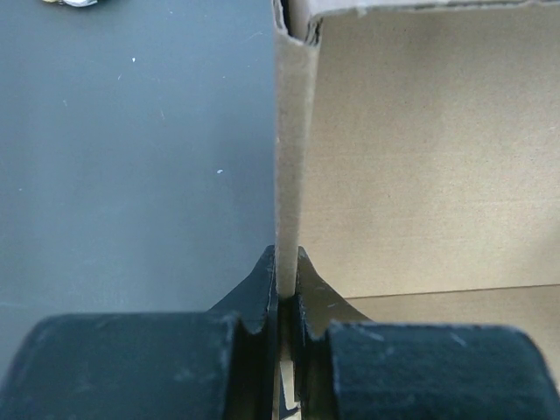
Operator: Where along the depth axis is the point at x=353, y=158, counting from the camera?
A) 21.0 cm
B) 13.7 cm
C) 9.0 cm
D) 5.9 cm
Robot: B) 13.7 cm
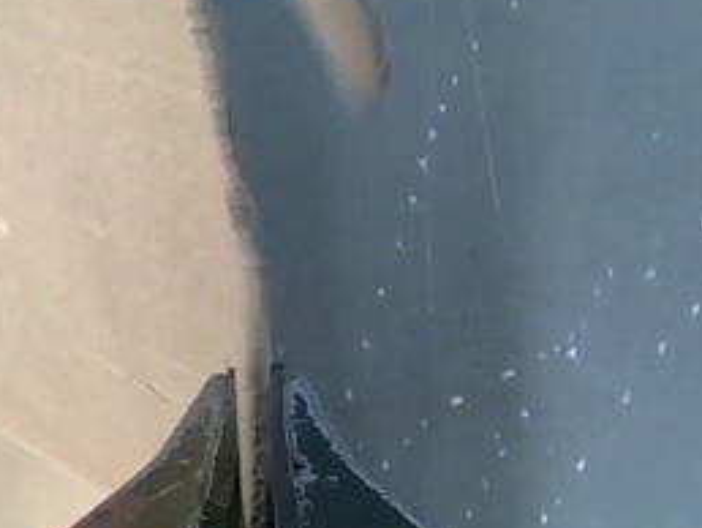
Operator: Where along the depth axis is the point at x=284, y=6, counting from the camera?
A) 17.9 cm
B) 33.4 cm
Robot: B) 33.4 cm
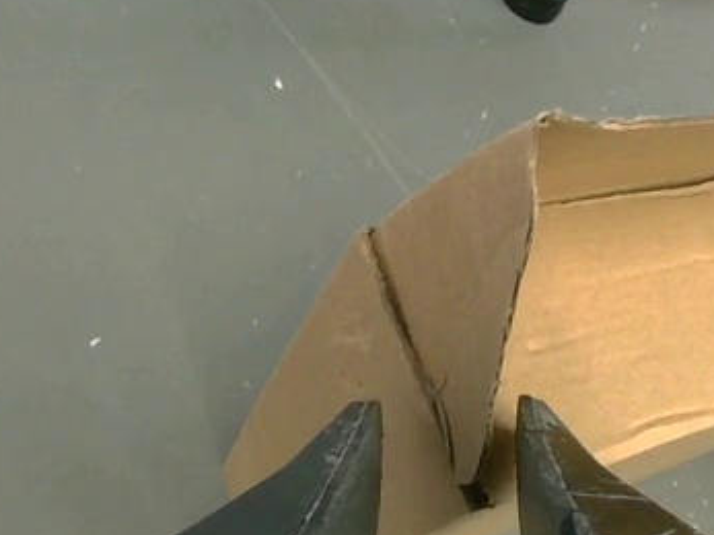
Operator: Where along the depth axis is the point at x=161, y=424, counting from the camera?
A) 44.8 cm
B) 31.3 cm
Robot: B) 31.3 cm
